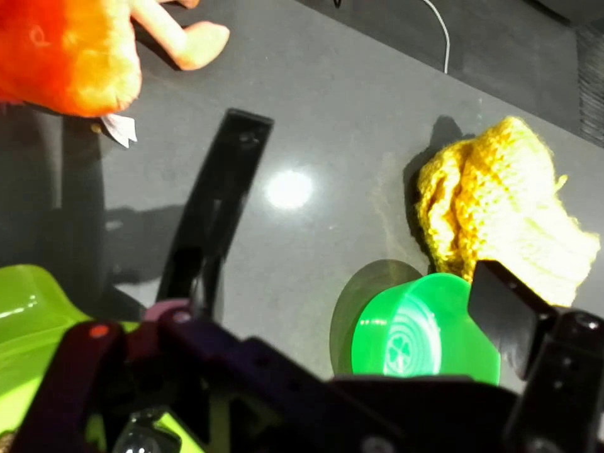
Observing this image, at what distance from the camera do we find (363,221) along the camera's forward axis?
0.365 metres

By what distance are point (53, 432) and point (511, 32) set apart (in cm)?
262.1

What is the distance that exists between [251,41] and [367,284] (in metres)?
0.198

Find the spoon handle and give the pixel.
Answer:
(238, 154)

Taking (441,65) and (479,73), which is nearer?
(441,65)

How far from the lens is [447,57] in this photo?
1987 mm

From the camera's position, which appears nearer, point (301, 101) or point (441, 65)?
point (301, 101)

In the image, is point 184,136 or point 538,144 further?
point 538,144

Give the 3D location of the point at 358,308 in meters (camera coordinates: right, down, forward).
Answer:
(0.043, 0.062, 0.354)

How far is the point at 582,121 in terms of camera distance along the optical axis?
8.518 ft

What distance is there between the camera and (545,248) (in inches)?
15.51

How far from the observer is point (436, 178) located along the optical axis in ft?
1.227

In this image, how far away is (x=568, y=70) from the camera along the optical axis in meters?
2.568

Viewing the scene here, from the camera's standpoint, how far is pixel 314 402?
80 mm

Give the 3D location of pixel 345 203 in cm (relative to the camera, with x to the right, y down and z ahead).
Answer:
(3.3, -1.8, 35.7)

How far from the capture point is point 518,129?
37.6cm

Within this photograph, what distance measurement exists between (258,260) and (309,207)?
5.7 centimetres

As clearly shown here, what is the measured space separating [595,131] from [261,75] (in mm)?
2881
